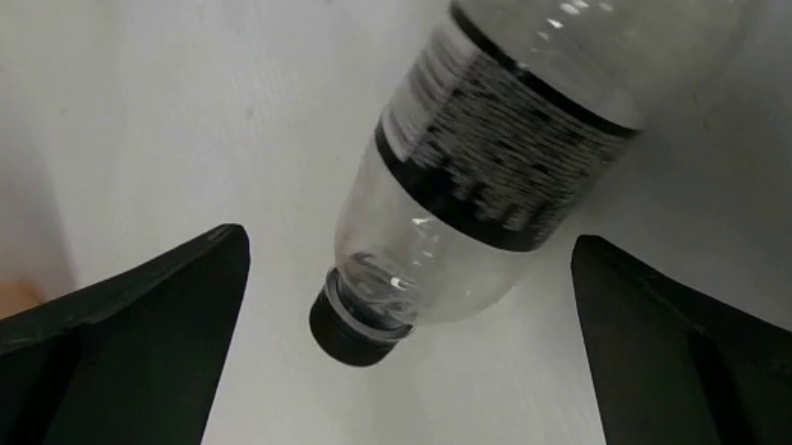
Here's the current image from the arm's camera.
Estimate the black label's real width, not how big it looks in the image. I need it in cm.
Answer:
~5 cm
